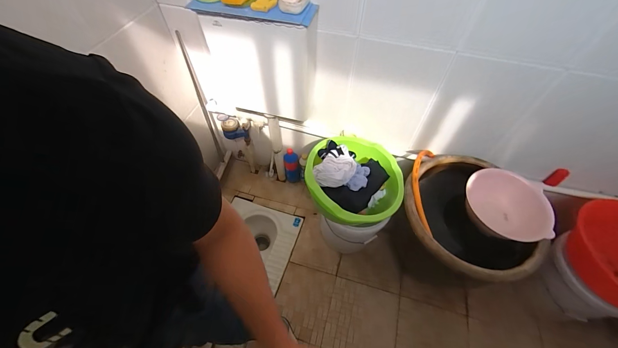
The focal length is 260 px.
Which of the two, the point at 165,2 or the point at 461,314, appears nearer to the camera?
the point at 165,2

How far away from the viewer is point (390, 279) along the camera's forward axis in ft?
4.873

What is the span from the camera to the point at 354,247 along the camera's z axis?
1611 millimetres

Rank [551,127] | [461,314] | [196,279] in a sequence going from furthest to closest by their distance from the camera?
[461,314] > [551,127] > [196,279]

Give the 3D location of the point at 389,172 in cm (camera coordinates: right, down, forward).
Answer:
(34.4, -0.6, 111.0)

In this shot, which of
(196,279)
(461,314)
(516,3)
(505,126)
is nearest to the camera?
(196,279)

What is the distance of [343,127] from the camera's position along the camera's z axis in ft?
4.231

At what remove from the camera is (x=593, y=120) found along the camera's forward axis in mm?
787

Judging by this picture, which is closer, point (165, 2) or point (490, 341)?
point (165, 2)

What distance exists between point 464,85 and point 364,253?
108.1 cm

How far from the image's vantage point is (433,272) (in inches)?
57.53

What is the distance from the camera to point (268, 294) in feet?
1.377

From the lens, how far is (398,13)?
786 mm

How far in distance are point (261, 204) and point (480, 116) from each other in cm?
129.4

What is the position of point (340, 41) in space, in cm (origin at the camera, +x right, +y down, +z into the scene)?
(11.2, -47.4, 93.4)

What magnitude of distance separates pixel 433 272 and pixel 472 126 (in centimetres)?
84.2

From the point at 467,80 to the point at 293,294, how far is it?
126.6cm

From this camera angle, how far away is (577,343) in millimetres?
1236

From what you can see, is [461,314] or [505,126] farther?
[461,314]

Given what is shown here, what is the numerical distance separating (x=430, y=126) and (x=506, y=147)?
1.027 ft

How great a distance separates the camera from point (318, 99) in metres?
1.227

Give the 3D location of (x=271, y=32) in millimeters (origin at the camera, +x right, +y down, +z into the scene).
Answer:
(-135, -511, 942)

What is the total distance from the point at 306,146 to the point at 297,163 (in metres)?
0.117
